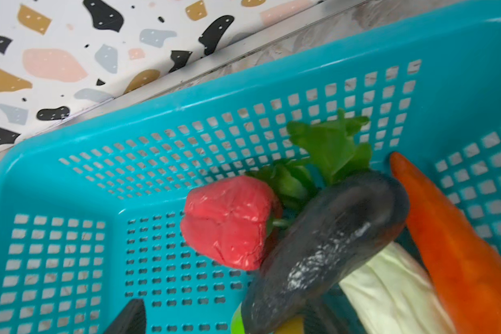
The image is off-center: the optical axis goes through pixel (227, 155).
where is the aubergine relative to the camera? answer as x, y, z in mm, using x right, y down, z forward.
50, 44, 137
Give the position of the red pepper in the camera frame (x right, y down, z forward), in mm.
2, 41, 184
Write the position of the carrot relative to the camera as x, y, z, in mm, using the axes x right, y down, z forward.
129, 53, 130
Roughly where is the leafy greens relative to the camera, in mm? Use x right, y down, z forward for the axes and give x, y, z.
67, -8, 172
